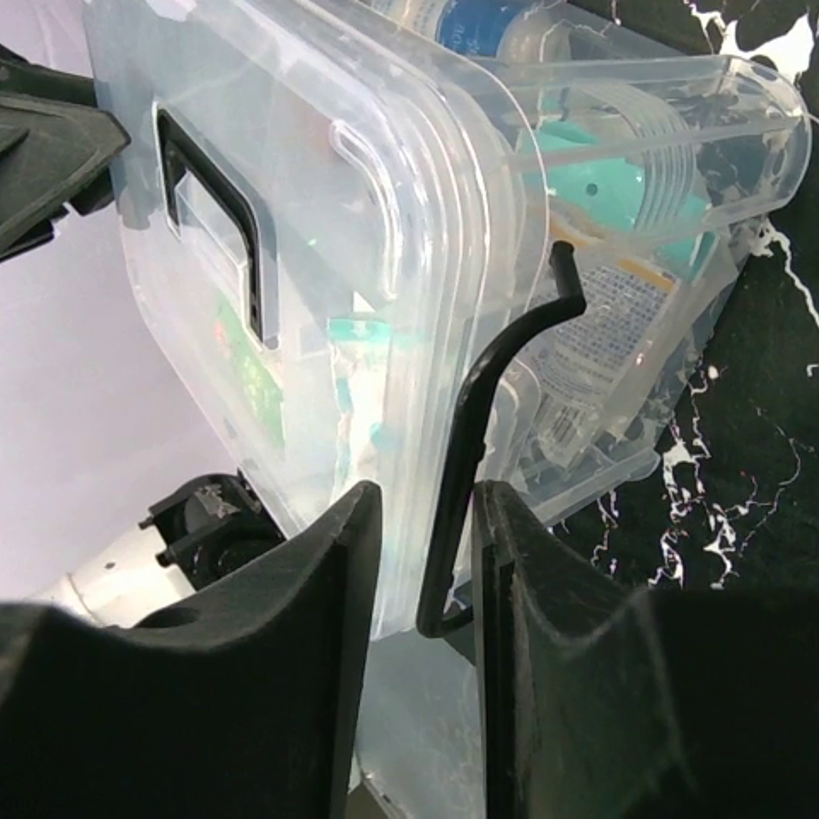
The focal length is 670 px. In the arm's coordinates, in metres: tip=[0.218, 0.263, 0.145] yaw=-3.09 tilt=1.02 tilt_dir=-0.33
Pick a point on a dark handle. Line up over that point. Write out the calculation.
Dark handle: at (466, 451)
Where the gripper would land: (441, 485)
Gap right in the picture: about 0.008 m
Gap up in the picture: about 0.014 m
Picture right, in the arm's axes = (cos(yaw), sin(yaw)) = (cos(-3.09), sin(-3.09)) = (-0.999, -0.052)
Picture up, in the arm's axes = (-sin(yaw), cos(yaw)) = (0.052, -0.999)
Move = gap right * picture right + gap up * picture up = 0.008 * (-0.999, -0.052) + 0.014 * (0.052, -0.999) = (-0.007, -0.014) m
Goal = tip + move = (0.218, 0.263) + (-0.007, -0.014) = (0.211, 0.249) m
Length of the move = sqrt((-0.007)^2 + (-0.014)^2) = 0.016 m
Lined up already (within 0.02 m)? 0.016 < 0.02, so yes
